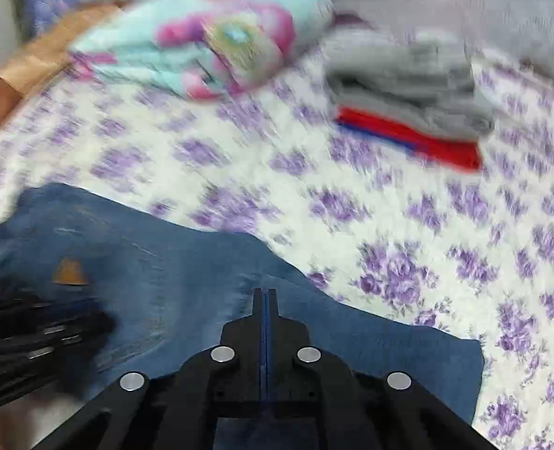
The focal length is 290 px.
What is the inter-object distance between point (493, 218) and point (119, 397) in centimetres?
40.8

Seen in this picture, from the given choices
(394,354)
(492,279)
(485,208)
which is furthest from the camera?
(485,208)

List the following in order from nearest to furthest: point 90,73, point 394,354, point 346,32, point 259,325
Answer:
point 259,325, point 394,354, point 90,73, point 346,32

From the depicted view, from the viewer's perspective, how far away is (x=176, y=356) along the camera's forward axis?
0.630 feet

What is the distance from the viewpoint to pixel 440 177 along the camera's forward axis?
335mm

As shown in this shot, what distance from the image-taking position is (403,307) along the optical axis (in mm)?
232

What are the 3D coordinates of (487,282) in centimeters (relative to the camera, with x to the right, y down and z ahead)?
(22.6, 6.1, 24.6)

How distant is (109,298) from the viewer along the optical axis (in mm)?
201

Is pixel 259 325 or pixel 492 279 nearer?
pixel 259 325

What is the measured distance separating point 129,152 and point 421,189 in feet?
1.191

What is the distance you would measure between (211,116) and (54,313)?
0.299 meters

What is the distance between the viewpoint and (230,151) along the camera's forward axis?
1.084ft

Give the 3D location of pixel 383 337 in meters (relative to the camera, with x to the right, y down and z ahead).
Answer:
(0.080, 0.083, 0.193)

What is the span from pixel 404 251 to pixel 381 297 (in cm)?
5.7

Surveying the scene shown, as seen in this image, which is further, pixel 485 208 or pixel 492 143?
pixel 492 143

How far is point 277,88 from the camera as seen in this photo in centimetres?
42.7

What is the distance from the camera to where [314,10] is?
1.605 feet

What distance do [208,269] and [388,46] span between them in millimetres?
406

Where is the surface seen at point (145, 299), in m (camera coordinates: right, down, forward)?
(-0.106, 0.061, 0.212)

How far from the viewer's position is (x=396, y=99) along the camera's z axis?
32.7 centimetres

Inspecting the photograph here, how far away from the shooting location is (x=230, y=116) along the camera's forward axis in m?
0.363

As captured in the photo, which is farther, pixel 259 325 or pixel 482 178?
pixel 482 178

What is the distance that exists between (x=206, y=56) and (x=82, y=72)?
0.336 metres
